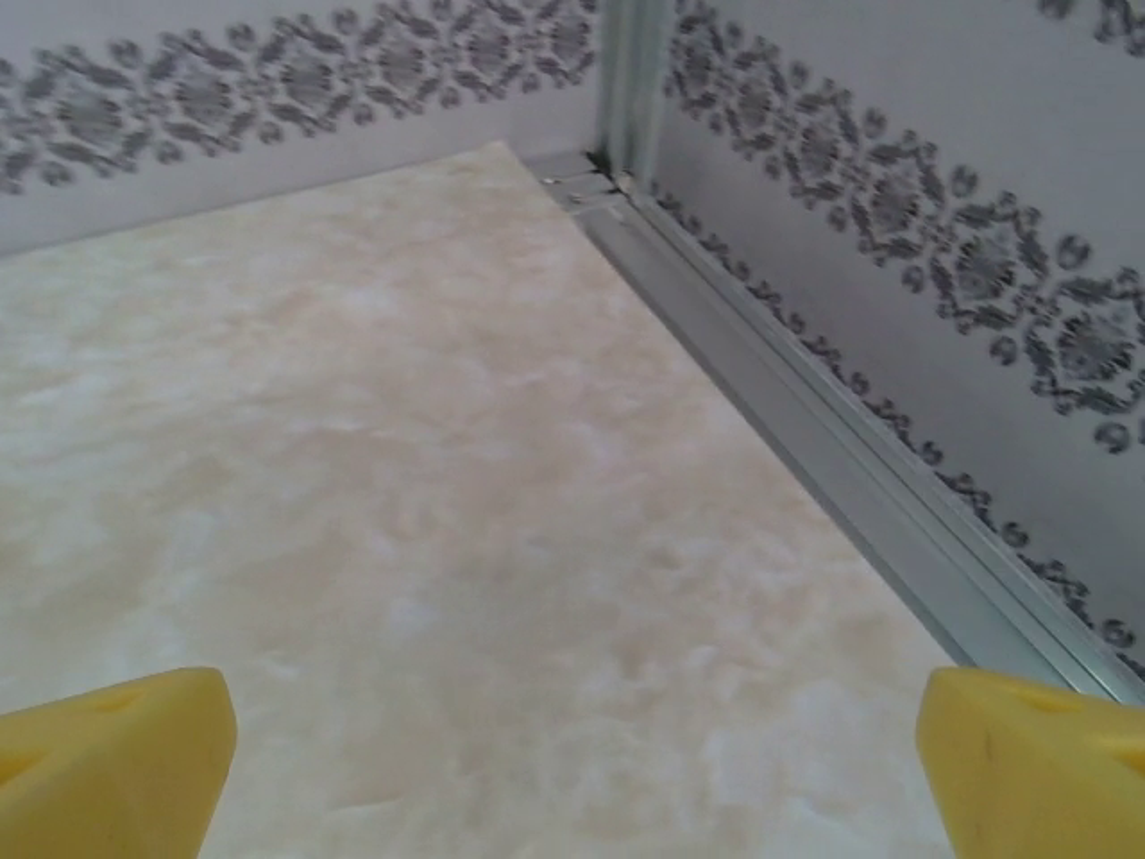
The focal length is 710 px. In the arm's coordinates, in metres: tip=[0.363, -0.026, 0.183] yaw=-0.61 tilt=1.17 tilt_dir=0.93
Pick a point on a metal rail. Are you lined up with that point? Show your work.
Metal rail: at (805, 432)
Where the gripper would land if lowered vertically: below the picture
Offset right in the picture ≈ 0.136 m
Offset up in the picture ≈ 0.212 m
Picture right, in the arm's axes = (cos(yaw), sin(yaw)) = (cos(-0.61), sin(-0.61)) = (0.820, -0.573)
Picture up, in the arm's axes = (-sin(yaw), cos(yaw)) = (0.573, 0.820)
Move = offset right * picture right + offset up * picture up = 0.136 * (0.820, -0.573) + 0.212 * (0.573, 0.820) = (0.233, 0.096) m
New position = tip + move = (0.363, -0.026) + (0.233, 0.096) = (0.596, 0.070) m
Distance to move = sqrt(0.233^2 + 0.096^2) = 0.252 m
Lined up (within 0.02 m)? 0.252 >= 0.02, so no
